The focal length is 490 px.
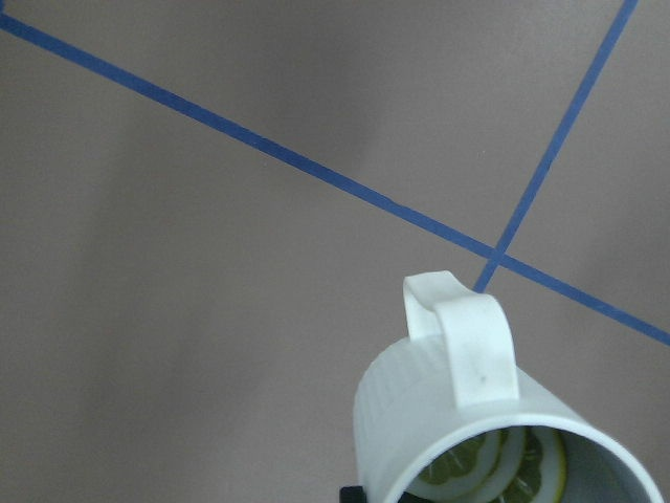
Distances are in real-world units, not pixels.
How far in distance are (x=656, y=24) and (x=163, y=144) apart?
37.8 centimetres

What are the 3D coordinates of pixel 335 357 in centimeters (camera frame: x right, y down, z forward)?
(0.0, 8.5, 40.0)

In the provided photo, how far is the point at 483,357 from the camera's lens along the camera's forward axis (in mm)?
150

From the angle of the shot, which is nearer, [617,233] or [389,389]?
[389,389]

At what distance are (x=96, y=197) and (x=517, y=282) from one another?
1.092ft

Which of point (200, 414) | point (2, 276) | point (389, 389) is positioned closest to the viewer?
point (389, 389)

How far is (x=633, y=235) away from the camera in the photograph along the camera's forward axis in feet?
1.325

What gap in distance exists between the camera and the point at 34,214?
34.9cm

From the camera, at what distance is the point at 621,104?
1.236 feet

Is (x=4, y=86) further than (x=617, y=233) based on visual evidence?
No

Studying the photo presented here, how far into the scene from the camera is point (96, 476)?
15.79 inches

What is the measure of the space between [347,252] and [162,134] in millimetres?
160

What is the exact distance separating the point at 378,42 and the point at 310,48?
1.92 inches

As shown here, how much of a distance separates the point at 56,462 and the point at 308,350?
0.738 feet

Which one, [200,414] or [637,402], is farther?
[637,402]

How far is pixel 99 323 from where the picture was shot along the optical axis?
1.221ft

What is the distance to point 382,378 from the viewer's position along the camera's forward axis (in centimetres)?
19.7

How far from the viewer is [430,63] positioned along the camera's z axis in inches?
13.96

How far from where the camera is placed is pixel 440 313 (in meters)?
0.157

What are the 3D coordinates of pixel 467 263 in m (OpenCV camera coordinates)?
(0.106, 0.007, 0.394)

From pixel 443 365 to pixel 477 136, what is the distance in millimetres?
244

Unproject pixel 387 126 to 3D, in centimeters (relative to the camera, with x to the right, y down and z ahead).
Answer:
(3.9, -9.5, 36.2)

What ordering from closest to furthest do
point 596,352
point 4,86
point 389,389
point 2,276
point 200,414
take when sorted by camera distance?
point 389,389, point 4,86, point 2,276, point 200,414, point 596,352
